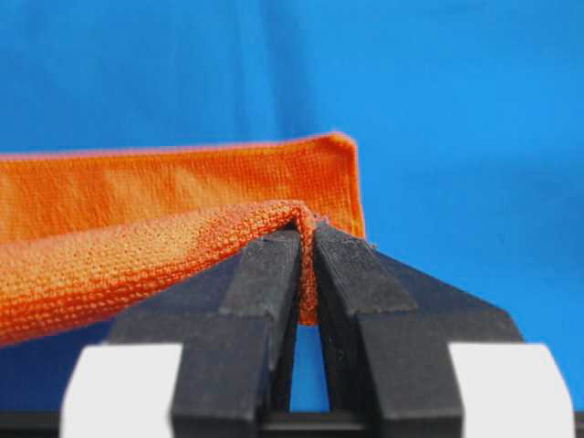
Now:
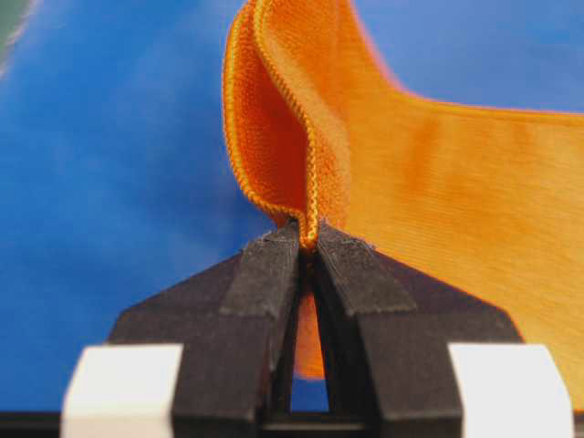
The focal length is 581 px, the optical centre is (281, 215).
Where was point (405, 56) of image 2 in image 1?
out of view
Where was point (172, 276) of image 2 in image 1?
out of view
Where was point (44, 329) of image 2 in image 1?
out of view
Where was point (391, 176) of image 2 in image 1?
out of view
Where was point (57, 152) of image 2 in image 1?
out of view
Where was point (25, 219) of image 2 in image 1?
out of view
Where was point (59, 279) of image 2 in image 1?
out of view
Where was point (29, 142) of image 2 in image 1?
out of view
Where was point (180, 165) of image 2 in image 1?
out of view
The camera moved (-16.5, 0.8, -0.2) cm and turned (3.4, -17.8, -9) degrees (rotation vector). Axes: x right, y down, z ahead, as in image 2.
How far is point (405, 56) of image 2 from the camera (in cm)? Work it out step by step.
Same point in image 1: out of view, so can't triangulate
Estimated depth: about 30.9 cm
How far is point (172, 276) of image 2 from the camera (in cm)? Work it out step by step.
Same point in image 1: out of view, so can't triangulate
Estimated depth: about 28.1 cm
